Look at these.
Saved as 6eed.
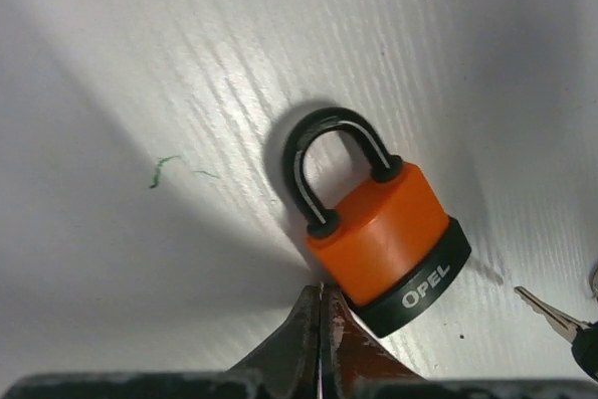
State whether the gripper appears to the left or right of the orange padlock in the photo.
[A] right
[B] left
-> [B]
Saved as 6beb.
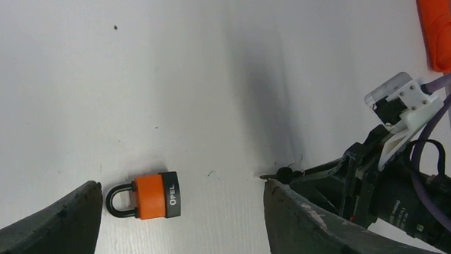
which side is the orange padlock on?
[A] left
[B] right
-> [A]
